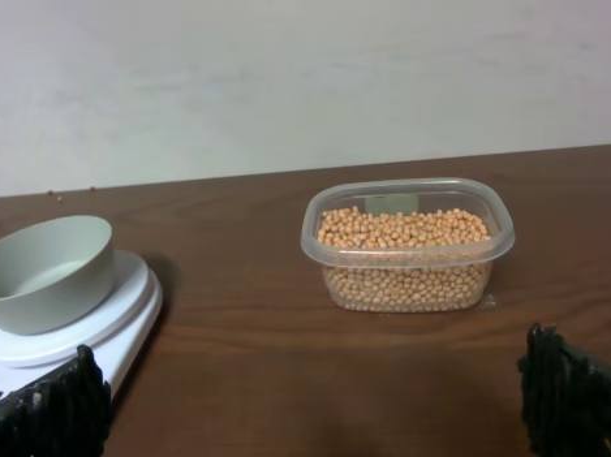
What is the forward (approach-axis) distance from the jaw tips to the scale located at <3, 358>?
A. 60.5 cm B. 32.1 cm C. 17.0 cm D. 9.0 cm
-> C. 17.0 cm
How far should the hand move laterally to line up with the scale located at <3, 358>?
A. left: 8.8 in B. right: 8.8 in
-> A. left: 8.8 in
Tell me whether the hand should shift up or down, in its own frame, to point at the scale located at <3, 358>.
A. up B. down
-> B. down
